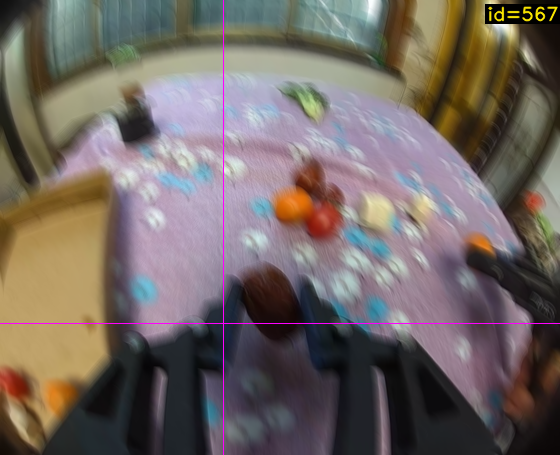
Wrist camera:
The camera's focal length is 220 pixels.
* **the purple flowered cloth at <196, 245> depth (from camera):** 17.5 cm
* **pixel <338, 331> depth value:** 7.4 cm
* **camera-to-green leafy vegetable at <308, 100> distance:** 36.9 cm
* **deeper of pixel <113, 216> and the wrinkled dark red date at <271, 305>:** pixel <113, 216>
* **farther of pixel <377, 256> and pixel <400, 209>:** pixel <400, 209>
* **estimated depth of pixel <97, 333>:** 11.1 cm
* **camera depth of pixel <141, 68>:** 84.2 cm
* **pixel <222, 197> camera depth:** 21.1 cm
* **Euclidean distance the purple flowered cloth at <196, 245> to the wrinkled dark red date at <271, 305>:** 9.6 cm
